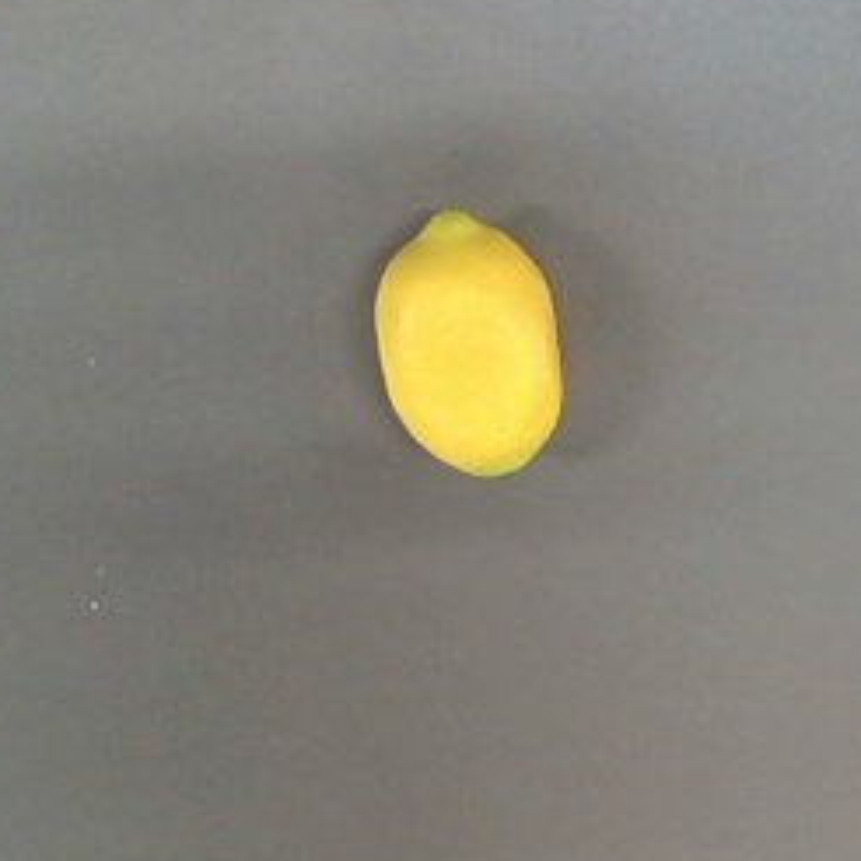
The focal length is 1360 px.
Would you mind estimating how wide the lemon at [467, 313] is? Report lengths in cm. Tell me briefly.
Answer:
The lemon at [467, 313] is roughly 6.0 cm across.
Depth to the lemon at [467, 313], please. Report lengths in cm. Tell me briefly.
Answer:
Relative to the camera, the lemon at [467, 313] sits at a depth of 44.5 cm.
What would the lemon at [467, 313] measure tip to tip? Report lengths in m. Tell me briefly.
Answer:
The estimate for the length of the lemon at [467, 313] is 0.090 m.
